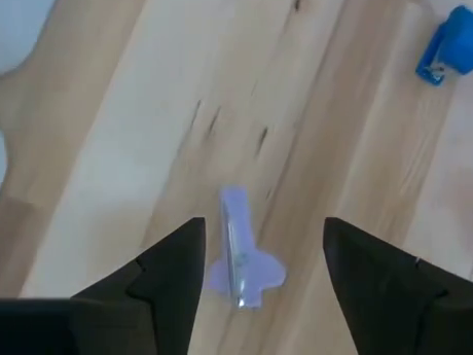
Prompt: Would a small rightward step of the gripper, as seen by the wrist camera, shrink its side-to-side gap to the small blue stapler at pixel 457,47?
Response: yes

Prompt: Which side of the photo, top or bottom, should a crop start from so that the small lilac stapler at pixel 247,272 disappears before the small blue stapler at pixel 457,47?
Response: bottom

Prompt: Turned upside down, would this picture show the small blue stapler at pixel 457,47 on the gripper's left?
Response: yes

